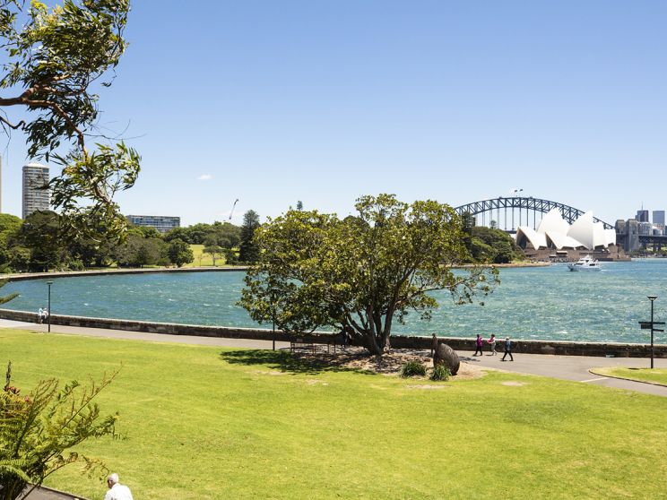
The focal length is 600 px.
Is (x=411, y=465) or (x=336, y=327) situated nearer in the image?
(x=411, y=465)

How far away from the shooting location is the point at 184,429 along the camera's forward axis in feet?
52.3

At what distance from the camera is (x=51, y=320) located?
146 feet

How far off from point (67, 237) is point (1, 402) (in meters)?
2.79

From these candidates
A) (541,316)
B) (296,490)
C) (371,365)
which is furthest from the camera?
(541,316)

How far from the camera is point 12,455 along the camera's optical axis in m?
7.20

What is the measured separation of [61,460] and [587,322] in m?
61.6

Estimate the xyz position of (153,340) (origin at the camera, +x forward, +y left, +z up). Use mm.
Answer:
(34941, 10316, -5231)

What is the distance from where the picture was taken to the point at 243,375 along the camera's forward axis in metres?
24.8

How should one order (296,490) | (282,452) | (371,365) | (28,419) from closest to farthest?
(28,419) < (296,490) < (282,452) < (371,365)

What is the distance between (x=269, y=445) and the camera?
15031 millimetres

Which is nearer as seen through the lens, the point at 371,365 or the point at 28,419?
the point at 28,419

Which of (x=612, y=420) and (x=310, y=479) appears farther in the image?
(x=612, y=420)

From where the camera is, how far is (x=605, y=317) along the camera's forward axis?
6566cm

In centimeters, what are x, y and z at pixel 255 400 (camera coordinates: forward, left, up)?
(2028, 259, -506)

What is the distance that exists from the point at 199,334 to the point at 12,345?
36.2ft

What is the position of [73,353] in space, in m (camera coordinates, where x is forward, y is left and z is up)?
(28.25, 12.06, -4.80)

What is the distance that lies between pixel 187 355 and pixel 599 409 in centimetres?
1835

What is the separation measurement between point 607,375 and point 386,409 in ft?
38.3

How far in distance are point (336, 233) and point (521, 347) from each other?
39.1 feet

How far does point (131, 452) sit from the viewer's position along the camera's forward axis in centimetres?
1376

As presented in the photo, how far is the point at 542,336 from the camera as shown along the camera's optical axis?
50813 mm

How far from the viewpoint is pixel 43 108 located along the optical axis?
6.68 m
